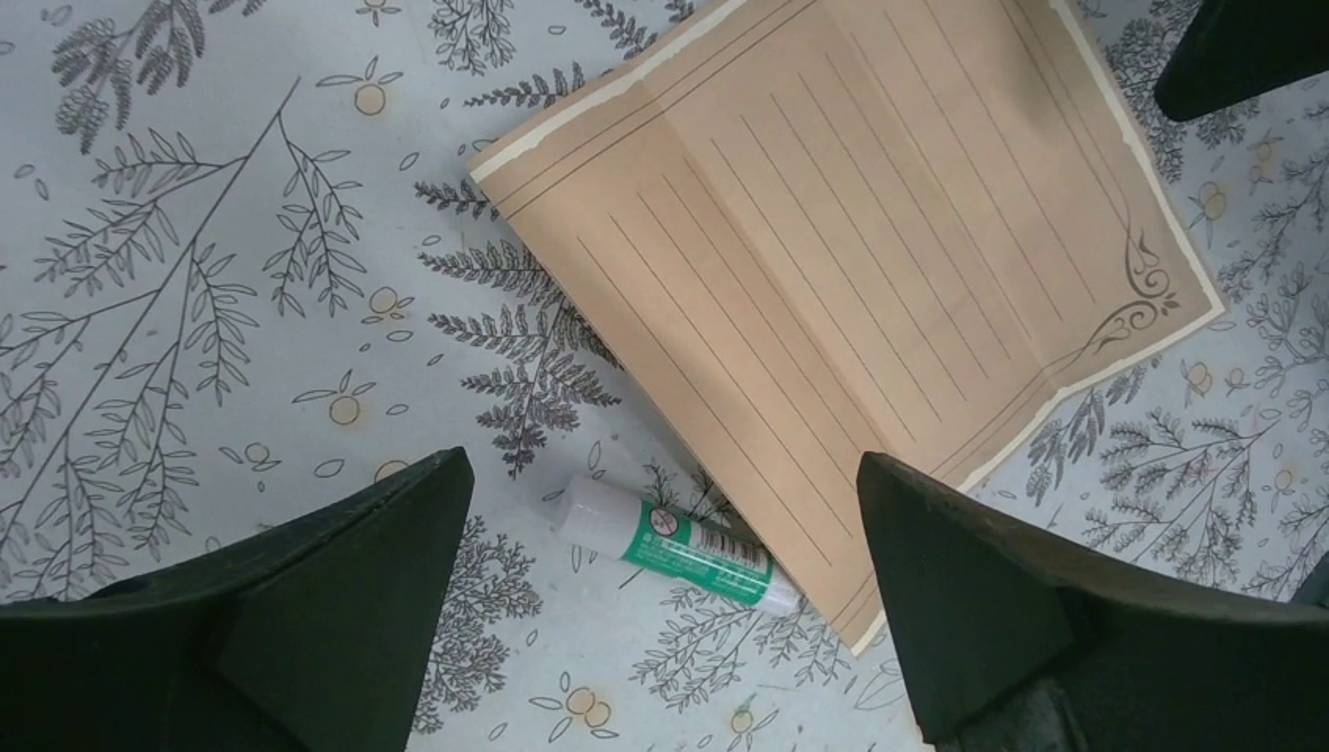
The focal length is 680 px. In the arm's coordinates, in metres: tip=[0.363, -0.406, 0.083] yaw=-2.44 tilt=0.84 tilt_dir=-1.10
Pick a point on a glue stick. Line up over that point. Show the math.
Glue stick: pixel (680, 547)
Spot straight below the gripper: (609, 428)
Gap right in the image ≈ 0.022 m
Gap up in the image ≈ -0.037 m
Image right, in the arm's axes = (cos(yaw), sin(yaw)) = (cos(-2.44), sin(-2.44)) = (-0.764, -0.645)
Image up, in the arm's axes = (-sin(yaw), cos(yaw)) = (0.645, -0.764)
Move = gap right × image right + gap up × image up = 0.022 × (-0.764, -0.645) + (-0.037) × (0.645, -0.764) = (-0.041, 0.014) m
Goal = tip + move = (0.363, -0.406) + (-0.041, 0.014) = (0.322, -0.392) m
Distance to move = √((-0.041)² + 0.014²) = 0.043 m
Lined up to begin with (within 0.02 m)? 0.043 ≥ 0.02, so no
